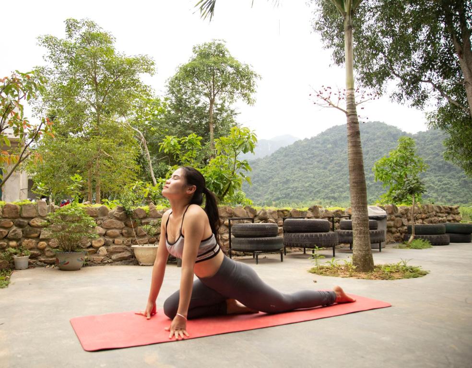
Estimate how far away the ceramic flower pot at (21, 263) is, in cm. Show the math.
Edges: (13, 261), (28, 261)
Physical size ≈ 22.5 cm
Apparent size = 28 - 13 = 15 px
Focal length ≈ 370 px
Depth = focal length * physical size / apparent size = 370 * 22.5 / 15 = 555.0 cm
